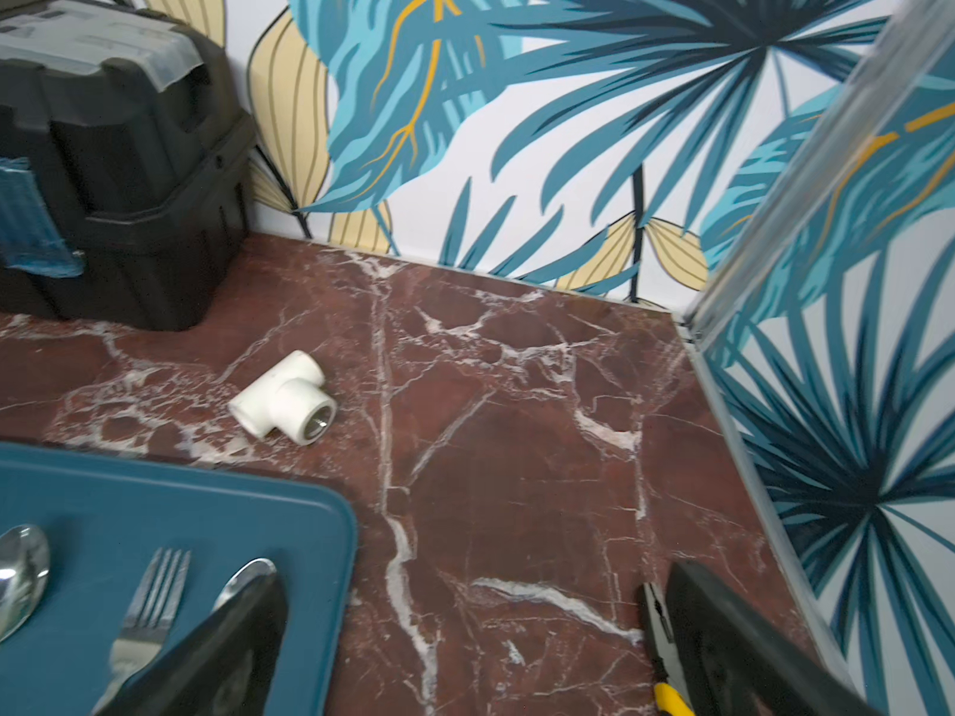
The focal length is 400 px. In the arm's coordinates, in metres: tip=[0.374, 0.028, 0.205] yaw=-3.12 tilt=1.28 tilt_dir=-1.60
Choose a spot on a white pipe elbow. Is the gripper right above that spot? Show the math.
White pipe elbow: pixel (284, 401)
Spot straight below the gripper: (411, 709)
Error right in the picture ~ -0.116 m
Error up in the picture ~ 0.153 m
Picture right, in the arm's axes = (cos(yaw), sin(yaw)) = (cos(-3.12), sin(-3.12)) = (-1.000, -0.022)
Picture up, in the arm's axes = (-sin(yaw), cos(yaw)) = (0.022, -1.000)
Move = error right * picture right + error up * picture up = -0.116 * (-1.000, -0.022) + 0.153 * (0.022, -1.000) = (0.119, -0.150) m
Target = tip + move = (0.374, 0.028) + (0.119, -0.150) = (0.493, -0.122) m
Length of the move = sqrt(0.119**2 + (-0.150)**2) = 0.191 m
Lined up (within 0.02 m)? 0.191 >= 0.02, so no
